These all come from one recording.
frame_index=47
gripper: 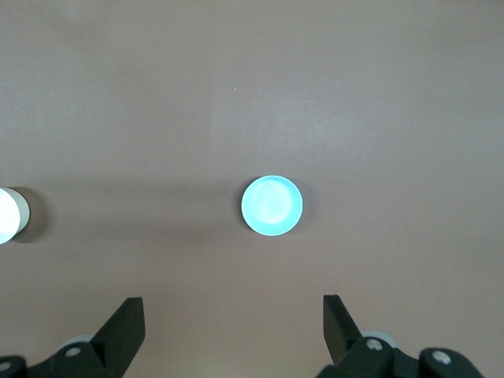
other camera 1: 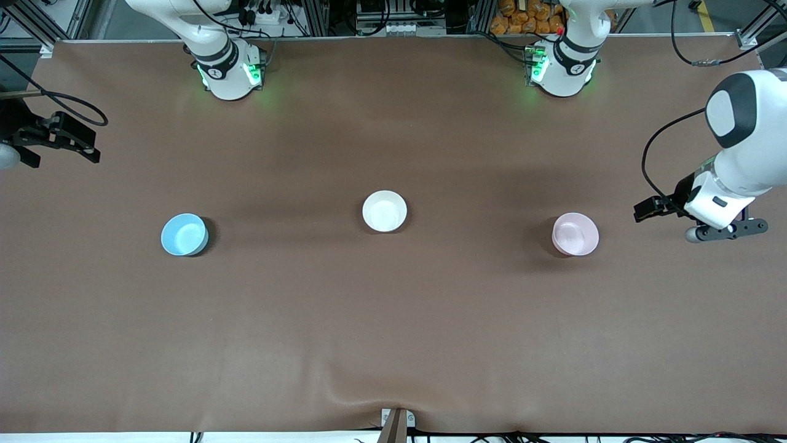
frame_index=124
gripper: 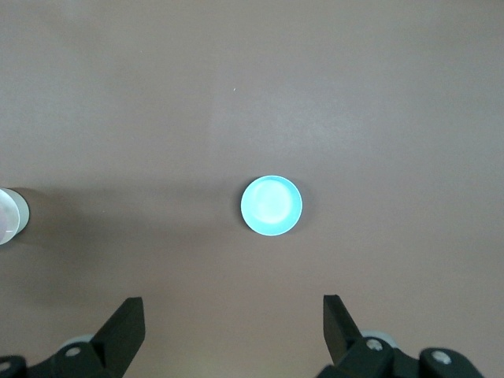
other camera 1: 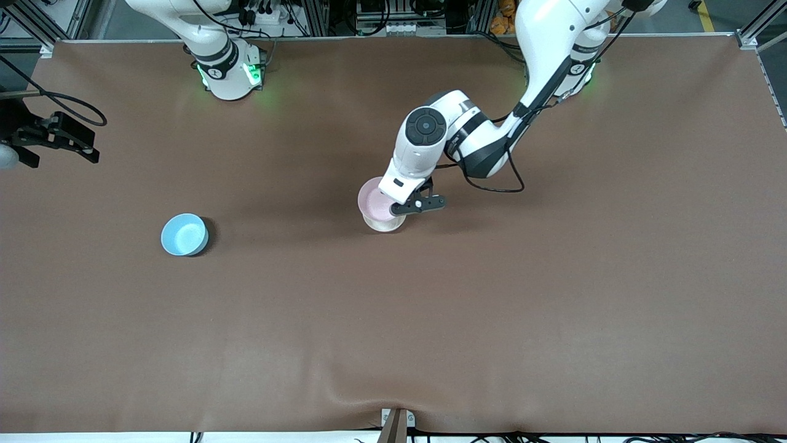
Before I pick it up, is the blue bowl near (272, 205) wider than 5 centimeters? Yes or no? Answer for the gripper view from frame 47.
yes
